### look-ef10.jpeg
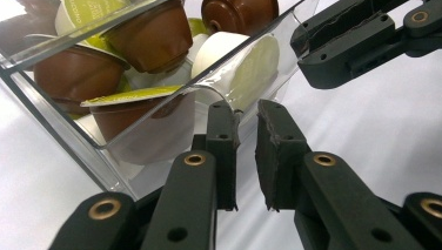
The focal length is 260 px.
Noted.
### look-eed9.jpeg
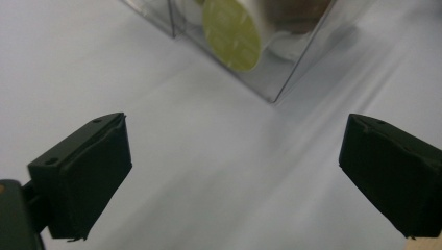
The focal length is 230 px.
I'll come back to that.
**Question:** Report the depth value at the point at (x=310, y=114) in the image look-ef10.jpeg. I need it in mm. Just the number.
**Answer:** 222

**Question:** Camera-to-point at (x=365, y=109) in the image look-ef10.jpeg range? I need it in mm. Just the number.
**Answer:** 228

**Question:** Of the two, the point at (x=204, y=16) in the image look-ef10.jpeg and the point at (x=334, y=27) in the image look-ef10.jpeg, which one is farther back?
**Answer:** point at (x=204, y=16) in the image look-ef10.jpeg

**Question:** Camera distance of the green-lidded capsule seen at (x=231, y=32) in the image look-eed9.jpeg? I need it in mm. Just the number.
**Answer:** 147

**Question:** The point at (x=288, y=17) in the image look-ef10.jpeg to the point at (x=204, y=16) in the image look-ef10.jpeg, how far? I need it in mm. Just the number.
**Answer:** 63

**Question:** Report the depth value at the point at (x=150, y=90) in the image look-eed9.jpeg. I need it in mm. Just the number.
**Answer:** 167

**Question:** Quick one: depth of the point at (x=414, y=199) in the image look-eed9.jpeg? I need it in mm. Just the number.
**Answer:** 60

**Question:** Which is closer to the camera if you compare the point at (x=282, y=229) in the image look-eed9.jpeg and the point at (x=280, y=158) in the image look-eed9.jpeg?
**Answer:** point at (x=282, y=229) in the image look-eed9.jpeg

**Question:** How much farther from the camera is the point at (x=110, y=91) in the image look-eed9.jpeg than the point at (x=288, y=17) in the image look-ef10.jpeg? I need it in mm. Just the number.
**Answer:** 41

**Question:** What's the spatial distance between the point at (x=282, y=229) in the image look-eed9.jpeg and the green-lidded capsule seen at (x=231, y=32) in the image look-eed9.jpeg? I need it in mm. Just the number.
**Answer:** 123

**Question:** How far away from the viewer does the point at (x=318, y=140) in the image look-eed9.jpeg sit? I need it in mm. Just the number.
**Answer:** 153

